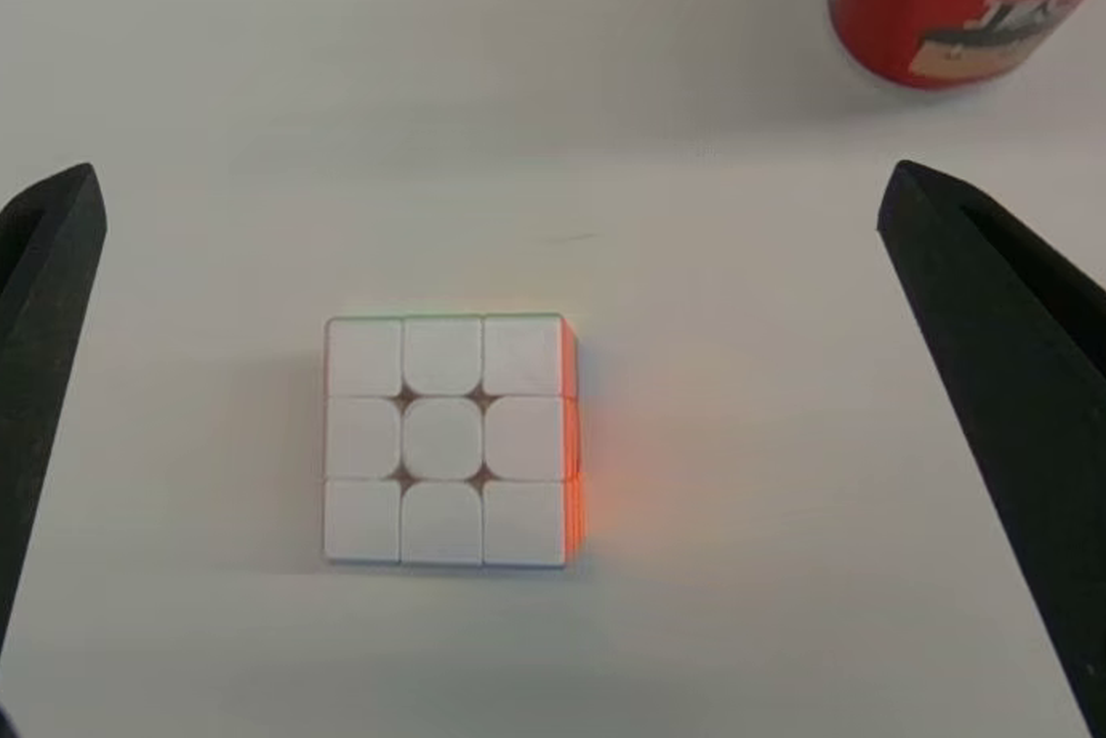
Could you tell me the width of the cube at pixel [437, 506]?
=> about 18 millimetres
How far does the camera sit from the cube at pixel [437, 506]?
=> about 230 millimetres
